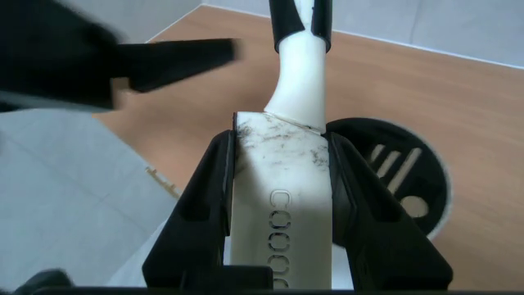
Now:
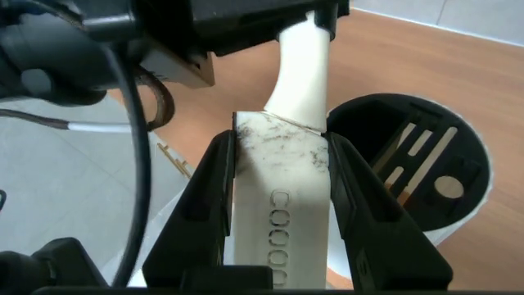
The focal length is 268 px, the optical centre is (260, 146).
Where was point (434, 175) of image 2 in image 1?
[401, 195]
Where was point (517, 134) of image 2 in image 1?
[488, 147]
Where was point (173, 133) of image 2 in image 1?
[160, 158]
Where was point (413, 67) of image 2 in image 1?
[390, 85]
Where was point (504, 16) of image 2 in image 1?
[469, 36]
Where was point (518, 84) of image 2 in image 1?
[486, 99]
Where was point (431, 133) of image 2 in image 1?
[399, 153]
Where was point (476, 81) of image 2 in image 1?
[448, 97]
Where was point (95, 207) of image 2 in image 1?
[84, 232]
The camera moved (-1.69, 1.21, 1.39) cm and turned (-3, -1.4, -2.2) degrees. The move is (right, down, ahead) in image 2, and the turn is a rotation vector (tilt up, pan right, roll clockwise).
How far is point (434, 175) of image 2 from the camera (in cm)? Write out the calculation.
In image 1: (401, 195)
Lens distortion: small
With the camera's turn undone = (401, 195) rotated by (3, 1.4, 2.2) degrees = (406, 187)
Shift in x = 406 - 434 = -28 px
Pixels from centre = 406 - 260 = 146 px
Depth = (focal length * move right - pixels from centre * move ahead) / shift = (268 * (-1.69) - 146 * 1.39) / (-28) = (-452.92 - 202.94) / (-28) = -655.86 / (-28) = 23.4 cm
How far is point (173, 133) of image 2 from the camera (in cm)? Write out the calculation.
In image 1: (160, 158)
Lens distortion: small
With the camera's turn undone = (160, 158) rotated by (3, 1.4, 2.2) degrees = (167, 140)
Shift in y = 140 - 133 = 7 px, too small to triangulate
Estimated depth: about 62.5 cm
